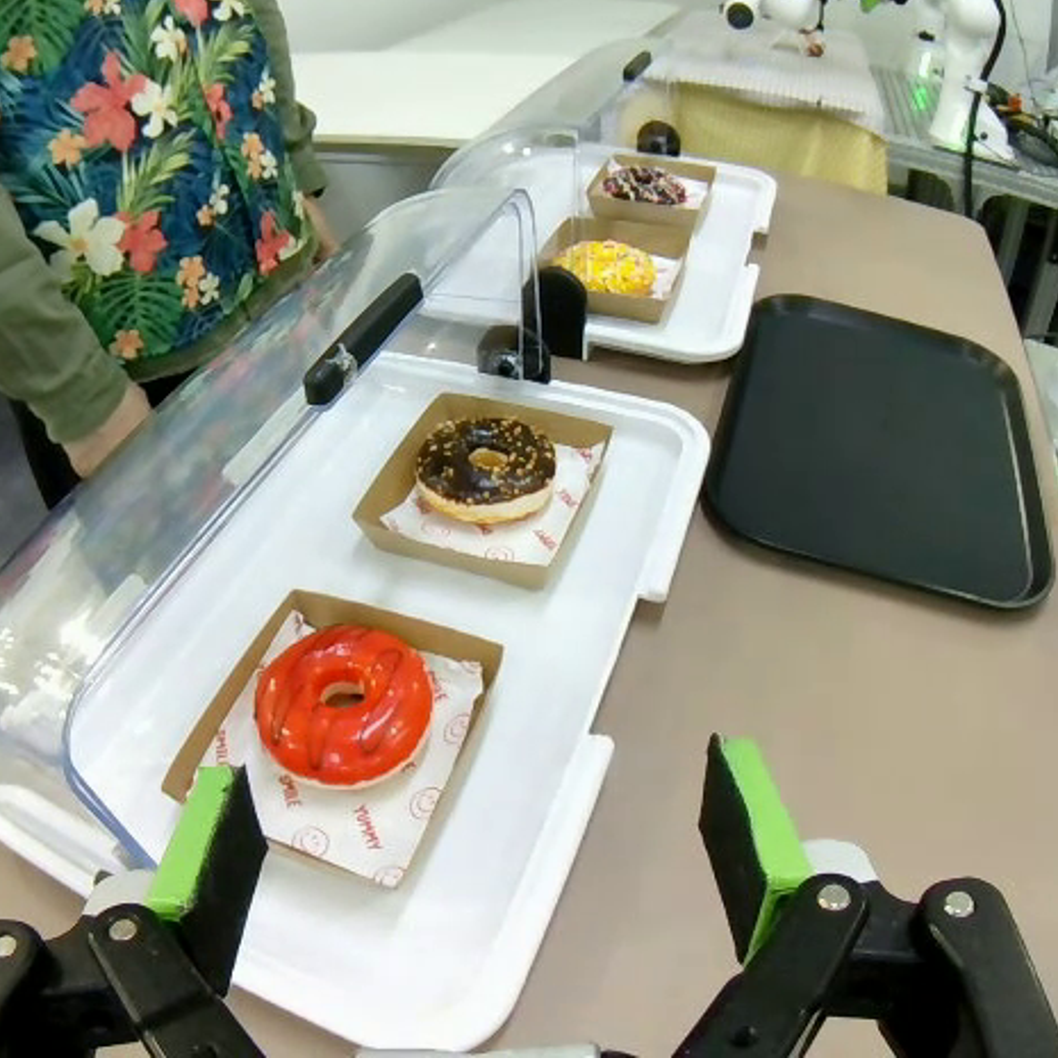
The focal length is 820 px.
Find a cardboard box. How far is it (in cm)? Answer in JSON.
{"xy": [394, 483], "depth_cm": 54.6}
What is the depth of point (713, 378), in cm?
64.4
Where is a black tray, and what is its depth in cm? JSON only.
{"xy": [874, 453], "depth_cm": 56.1}
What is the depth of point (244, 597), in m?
0.514
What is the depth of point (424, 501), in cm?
54.4
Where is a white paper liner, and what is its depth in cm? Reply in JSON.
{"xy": [367, 831], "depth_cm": 39.2}
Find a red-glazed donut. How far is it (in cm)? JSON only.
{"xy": [342, 699], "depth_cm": 43.0}
